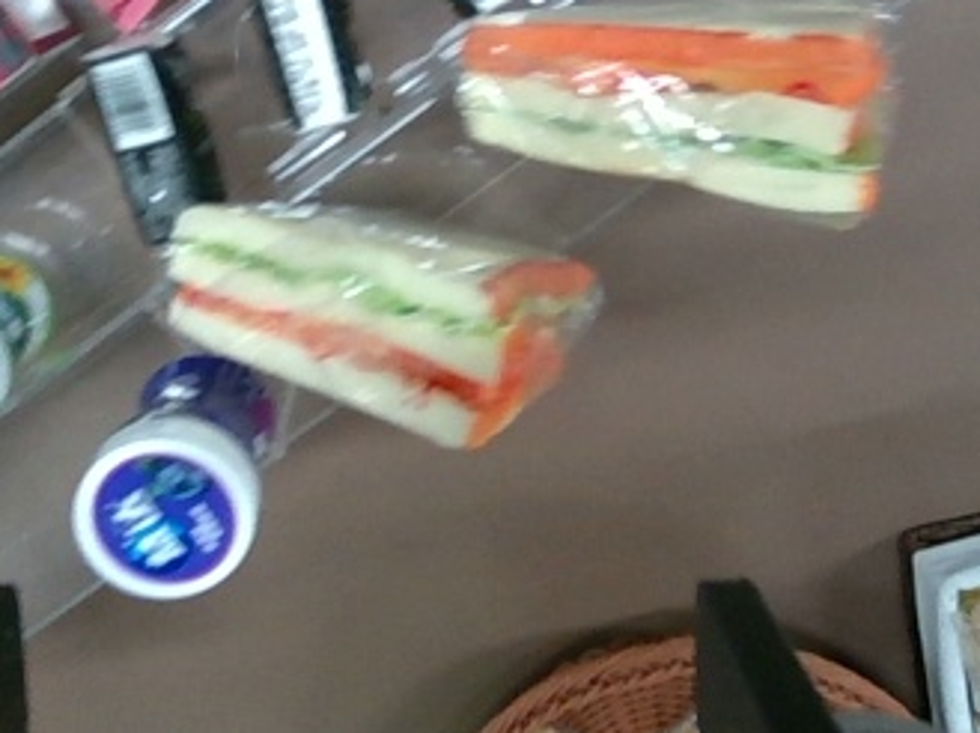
For the sandwich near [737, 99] to be kept by the crop, which half of the frame should be trimmed off, right or left?
left
Where would you grab the sandwich, its right or left side, to pull it out toward the nearest side edge of the image?
right
